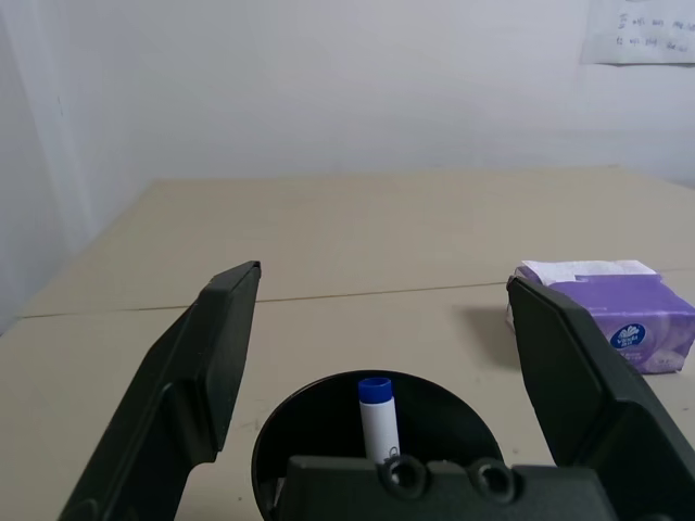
(1) Depth reading at the point at (230, 96)? Measure in metres. Roughly is fine.
Solution: Looks like 1.04 m.
(2) Depth reading at the point at (340, 164)? Measure in metres. Roughly is fine.
Solution: Approximately 1.14 m.
(3) What is the direct line distance between the point at (493, 487) and the point at (594, 230)? Measure in metres. Roughly is fine.
Solution: Around 0.73 m.
(4) For this image, is the camera closer to the point at (498, 212) or not, when compared with the point at (30, 255)? Return a boolean.
Solution: True
(5) For the log: distance between the point at (268, 136) and the point at (230, 96)? Measure in metres. Roughly is fine.
Solution: Roughly 0.13 m in a straight line.
(6) Need the farther of the point at (594, 230) and the point at (493, 487) from the camera.
Solution: I think the point at (594, 230).
(7) Roughly how far is the point at (30, 255) from the point at (340, 164) in the actual scene? Measure in metres. Roughly is fine.
Solution: Just about 0.81 m.
